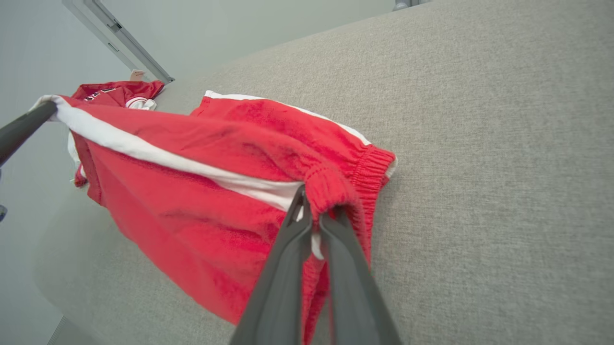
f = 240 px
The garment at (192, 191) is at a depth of 15 centimetres.
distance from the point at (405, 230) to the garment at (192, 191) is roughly 14 centimetres
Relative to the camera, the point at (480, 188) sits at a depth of 14 centimetres.
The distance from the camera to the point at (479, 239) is 13 centimetres.
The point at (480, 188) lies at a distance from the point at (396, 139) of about 7 centimetres.
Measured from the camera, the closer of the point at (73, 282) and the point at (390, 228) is the point at (390, 228).
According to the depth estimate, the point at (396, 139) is 19 centimetres from the camera.
